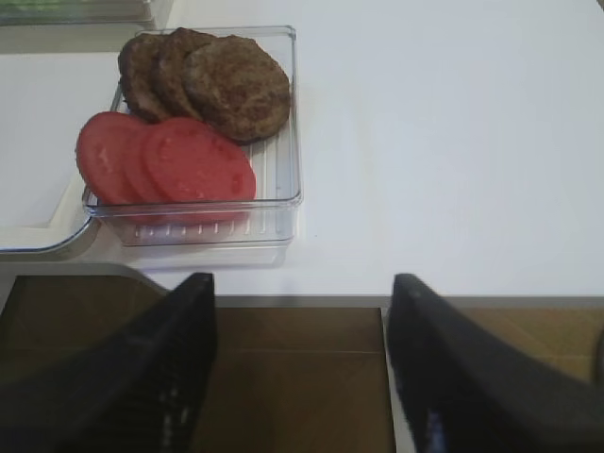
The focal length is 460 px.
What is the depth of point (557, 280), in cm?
30.2
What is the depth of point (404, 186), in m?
0.350
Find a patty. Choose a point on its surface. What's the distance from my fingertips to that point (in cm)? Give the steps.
Where the fingertips would meet: at (303, 306), depth ≈ 12.2 cm
Patty: at (238, 87), depth ≈ 35.8 cm
Forward = object depth - fingertip depth = 35.8 - 12.2 = 23.6 cm
Right of the fingertips ≈ -5.1 cm
Down from the fingertips ≈ -12.2 cm
Straight-line distance = √(forward² + right² + down²) = √(23.6² + (-5.1)² + (-12.2)²) = 27.1 cm
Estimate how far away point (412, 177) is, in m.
0.355
